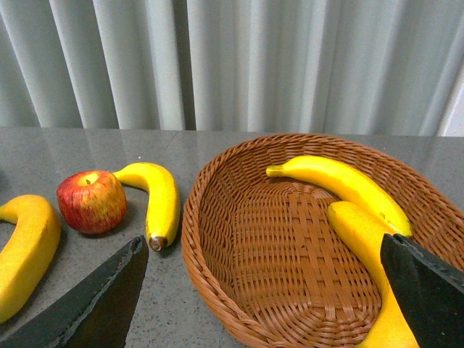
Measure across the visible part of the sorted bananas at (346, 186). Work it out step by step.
Physical span ≈ 15.6 cm
Endpoints: (287, 161), (403, 211)
Span in pixels = sqrt((403 - 287)^2 + (211 - 161)^2) = 126 px
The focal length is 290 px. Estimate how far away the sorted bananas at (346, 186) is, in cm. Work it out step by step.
Distance from the camera = focal length * physical span / span in pixels = 290 * 15.6 / 126 = 35.9 cm
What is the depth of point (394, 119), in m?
0.627
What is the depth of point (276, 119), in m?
0.654
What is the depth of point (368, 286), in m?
0.260
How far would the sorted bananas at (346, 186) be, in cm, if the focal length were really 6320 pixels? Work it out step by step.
Distance from the camera = focal length * physical span / span in pixels = 6320 * 15.6 / 126 = 782.5 cm
